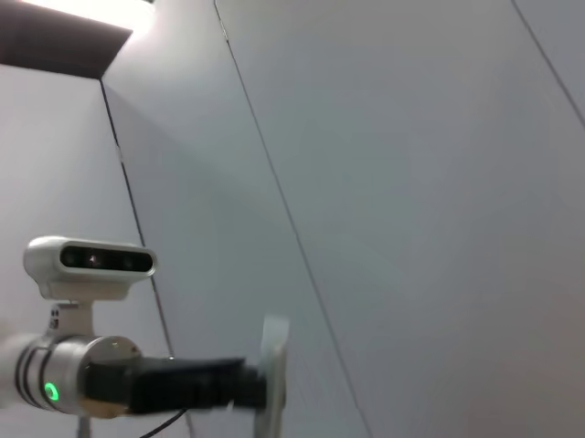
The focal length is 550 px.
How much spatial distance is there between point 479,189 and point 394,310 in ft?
0.604

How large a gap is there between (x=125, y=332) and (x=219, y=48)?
21.14 inches

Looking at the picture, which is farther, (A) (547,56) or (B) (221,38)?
(B) (221,38)

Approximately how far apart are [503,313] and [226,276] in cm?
48.5

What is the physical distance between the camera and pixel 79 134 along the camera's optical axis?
1.170 metres

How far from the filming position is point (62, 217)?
3.475ft

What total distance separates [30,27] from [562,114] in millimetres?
3243

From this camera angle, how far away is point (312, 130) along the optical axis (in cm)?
79.7

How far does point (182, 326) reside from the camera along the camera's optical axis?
3.363 feet

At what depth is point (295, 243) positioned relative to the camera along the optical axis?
81.6 centimetres

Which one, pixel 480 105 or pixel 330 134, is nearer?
pixel 480 105

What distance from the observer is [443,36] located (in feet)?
2.122

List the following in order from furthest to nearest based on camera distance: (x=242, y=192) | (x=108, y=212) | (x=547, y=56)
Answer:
(x=108, y=212) > (x=242, y=192) > (x=547, y=56)

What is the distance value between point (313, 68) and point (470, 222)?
12.96 inches

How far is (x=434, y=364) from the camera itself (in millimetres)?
646

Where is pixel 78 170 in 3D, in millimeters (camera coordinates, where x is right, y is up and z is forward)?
(-446, 102, 1128)

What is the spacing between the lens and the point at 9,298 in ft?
3.059

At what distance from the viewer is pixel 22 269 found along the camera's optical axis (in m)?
0.968

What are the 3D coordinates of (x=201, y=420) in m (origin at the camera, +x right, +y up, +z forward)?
(-0.170, -0.352, 0.979)

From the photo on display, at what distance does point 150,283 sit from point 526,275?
29.34 inches

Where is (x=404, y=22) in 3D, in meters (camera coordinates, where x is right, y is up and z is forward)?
(0.130, 0.244, 0.686)

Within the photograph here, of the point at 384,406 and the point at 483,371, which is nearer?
the point at 483,371

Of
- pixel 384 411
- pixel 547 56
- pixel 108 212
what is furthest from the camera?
pixel 108 212
